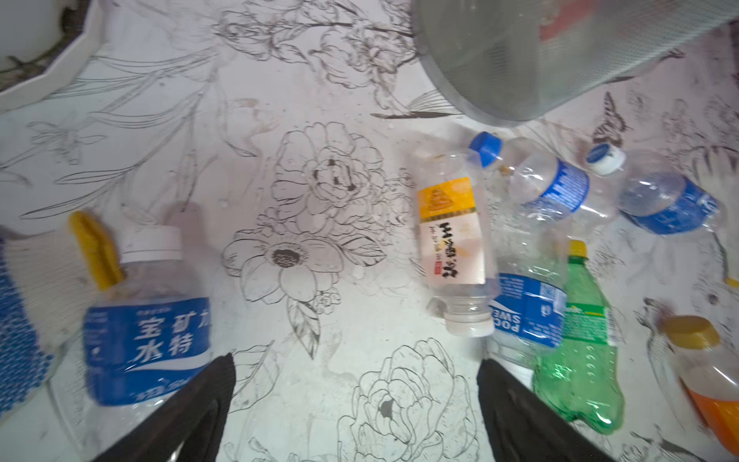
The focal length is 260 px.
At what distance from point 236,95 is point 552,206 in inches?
12.42

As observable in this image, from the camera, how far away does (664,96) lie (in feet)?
1.389

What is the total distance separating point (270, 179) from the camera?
22.9 centimetres

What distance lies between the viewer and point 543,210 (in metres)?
0.258

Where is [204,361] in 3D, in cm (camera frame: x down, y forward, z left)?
(7.9, 16.2, 9.5)

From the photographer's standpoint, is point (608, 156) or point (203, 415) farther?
point (608, 156)

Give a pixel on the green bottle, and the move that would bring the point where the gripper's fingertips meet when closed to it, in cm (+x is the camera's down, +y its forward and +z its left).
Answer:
[579, 347], offset (5.3, 14.0, -20.3)

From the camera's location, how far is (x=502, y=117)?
0.289 metres

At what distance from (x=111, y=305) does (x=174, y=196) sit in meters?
0.094

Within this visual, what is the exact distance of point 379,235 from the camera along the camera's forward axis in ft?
0.821

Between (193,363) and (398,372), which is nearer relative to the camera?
(193,363)

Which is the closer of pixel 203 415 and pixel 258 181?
pixel 203 415

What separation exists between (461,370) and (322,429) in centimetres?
14.0

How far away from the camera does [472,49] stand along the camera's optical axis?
240 mm

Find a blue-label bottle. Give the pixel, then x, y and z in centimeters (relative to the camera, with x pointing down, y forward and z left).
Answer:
(147, 320), at (4.8, 14.1, 11.4)

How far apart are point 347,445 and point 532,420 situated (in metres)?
0.200

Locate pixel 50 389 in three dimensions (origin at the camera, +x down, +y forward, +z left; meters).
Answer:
(0.101, 0.171, 0.204)

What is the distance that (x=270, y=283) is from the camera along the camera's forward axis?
21.8 centimetres

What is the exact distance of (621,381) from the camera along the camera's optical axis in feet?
1.024
